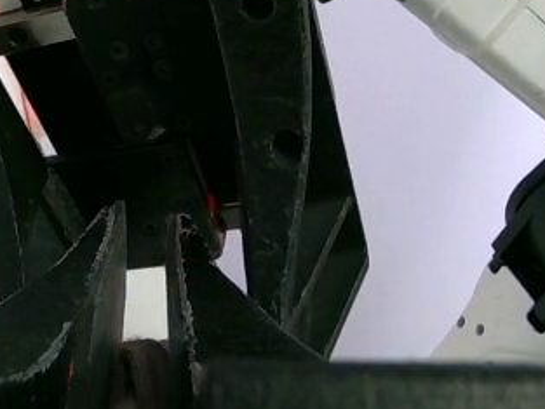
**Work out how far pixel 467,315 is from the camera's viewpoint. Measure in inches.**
Its depth is about 16.6 in.

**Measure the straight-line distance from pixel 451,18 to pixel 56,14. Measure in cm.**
That's roughly 15.8 cm.

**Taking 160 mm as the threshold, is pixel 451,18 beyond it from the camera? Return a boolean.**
True

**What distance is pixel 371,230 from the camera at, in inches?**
That's 30.5 in.

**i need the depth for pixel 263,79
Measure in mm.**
About 156 mm from the camera.

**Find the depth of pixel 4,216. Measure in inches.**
It's about 6.8 in away.

